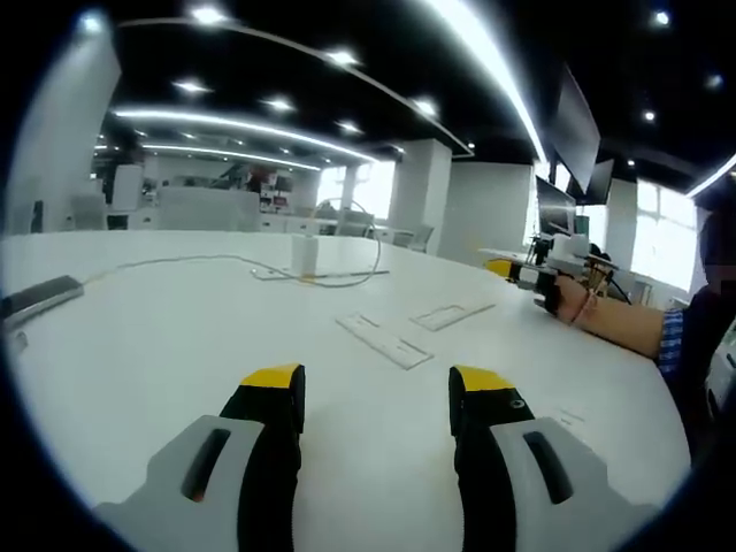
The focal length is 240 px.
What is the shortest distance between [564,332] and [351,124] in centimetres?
456.8

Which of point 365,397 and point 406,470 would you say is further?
point 365,397

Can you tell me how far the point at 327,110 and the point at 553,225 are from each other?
4.00 m

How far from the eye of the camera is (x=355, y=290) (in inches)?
15.53

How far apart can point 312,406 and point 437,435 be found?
0.08 m

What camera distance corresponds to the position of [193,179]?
12.756 ft

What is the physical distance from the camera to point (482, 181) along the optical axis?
4.06 m

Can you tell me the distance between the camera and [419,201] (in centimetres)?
394.9

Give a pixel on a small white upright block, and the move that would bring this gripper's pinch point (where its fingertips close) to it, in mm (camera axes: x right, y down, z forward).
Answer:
(303, 253), offset (-122, -79, 277)

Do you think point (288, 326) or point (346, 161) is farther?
point (346, 161)

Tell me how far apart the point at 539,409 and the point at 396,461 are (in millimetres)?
123

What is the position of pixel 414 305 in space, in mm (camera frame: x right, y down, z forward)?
(57, 52, 359)

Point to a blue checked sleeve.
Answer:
(676, 345)

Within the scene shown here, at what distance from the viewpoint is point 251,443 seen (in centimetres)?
5.1

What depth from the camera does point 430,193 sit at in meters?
3.88

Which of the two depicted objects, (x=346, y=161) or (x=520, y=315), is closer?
(x=520, y=315)

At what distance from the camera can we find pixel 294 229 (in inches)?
95.26

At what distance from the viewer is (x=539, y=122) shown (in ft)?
7.05

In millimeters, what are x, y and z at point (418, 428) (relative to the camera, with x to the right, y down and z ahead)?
(26, 97, 125)
